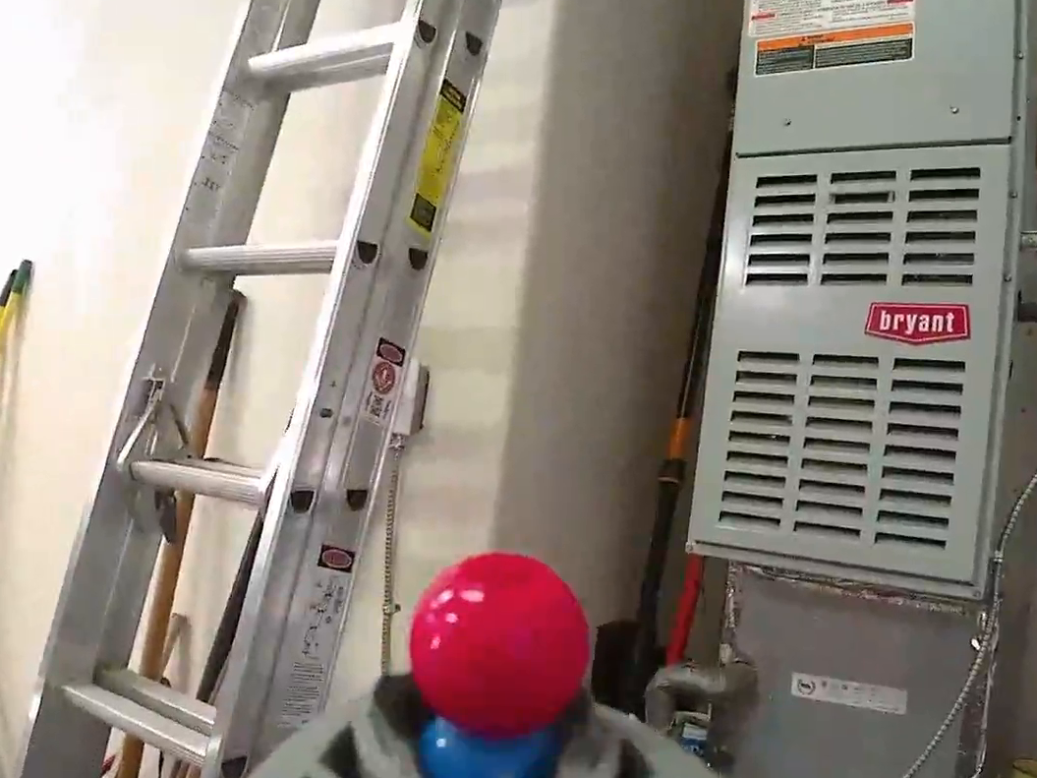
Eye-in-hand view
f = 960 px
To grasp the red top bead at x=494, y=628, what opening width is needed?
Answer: 0.020 m
